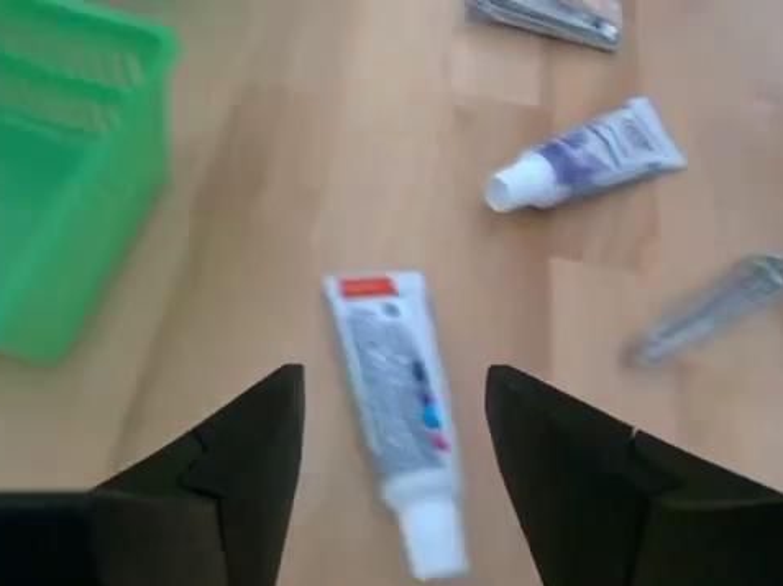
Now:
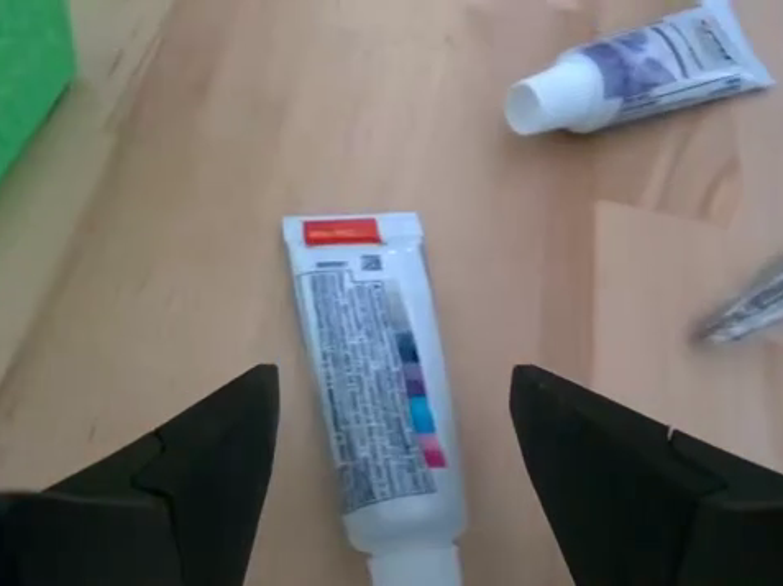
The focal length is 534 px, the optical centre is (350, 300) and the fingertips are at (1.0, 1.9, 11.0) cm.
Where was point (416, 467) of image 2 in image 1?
[428, 451]
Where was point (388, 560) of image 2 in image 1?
[411, 511]
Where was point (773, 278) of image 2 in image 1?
[679, 314]
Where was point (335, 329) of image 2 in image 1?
[369, 359]
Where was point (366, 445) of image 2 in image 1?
[394, 438]
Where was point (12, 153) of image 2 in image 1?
[125, 234]
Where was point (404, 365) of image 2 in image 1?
[418, 383]
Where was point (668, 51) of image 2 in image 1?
[603, 146]
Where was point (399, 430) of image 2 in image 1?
[416, 428]
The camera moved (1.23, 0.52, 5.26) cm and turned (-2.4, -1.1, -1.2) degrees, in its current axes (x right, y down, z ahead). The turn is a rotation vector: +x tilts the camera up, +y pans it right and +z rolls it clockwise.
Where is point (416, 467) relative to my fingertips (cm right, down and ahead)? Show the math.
Match in image 1: (428, 451)
Lens distortion: small
Without the rotation = (428, 451) rotated by (2.4, 1.1, 1.2) degrees = (435, 429)
Parallax in y = 429 − 467 = -38 px
Pixels from centre = 429 − 300 = 129 px
Depth = (focal length × move down − pixels from centre × move ahead) ÷ parallax = (534 × 0.52 − 129 × 5.26) ÷ (-38) = (277.68 − 678.54) ÷ (-38) = -400.86 ÷ (-38) = 10.5 cm
Right of the camera = (x − centre x) × depth ÷ focal length = (416 − 350) × 10.5 ÷ 534 = 1.3 cm
Down from the camera = (y − centre y) × depth ÷ focal length = (467 − 300) × 10.5 ÷ 534 = 3.3 cm
From the fingertips = (right, down, depth) − fingertips = (1.3, 3.3, 10.5) − (1.0, 1.9, 11.0) = (0.3, 1.4, -0.5) cm
Would closing now pinch that exact spot? maybe
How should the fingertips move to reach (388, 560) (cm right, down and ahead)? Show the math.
Match in image 1: (411, 511)
Lens distortion: small
Without the rotation = (411, 511) rotated by (2.4, 1.1, 1.2) degrees = (416, 487)
Parallax in y = 487 − 560 = -73 px
Pixels from centre = 487 − 300 = 187 px
Depth = (focal length × move down − pixels from centre × move ahead) ÷ parallax = (534 × 0.52 − 187 × 5.26) ÷ (-73) = (277.68 − 983.62) ÷ (-73) = -705.94 ÷ (-73) = 9.7 cm
Right of the camera = (x − centre x) × depth ÷ focal length = (388 − 350) × 9.7 ÷ 534 = 0.7 cm
Down from the camera = (y − centre y) × depth ÷ focal length = (560 − 300) × 9.7 ÷ 534 = 4.7 cm
From the fingertips = (right, down, depth) − fingertips = (0.7, 4.7, 9.7) − (1.0, 1.9, 11.0) = (-0.3, 2.8, -1.3) cm
Would closing now pinch that exact spot? no
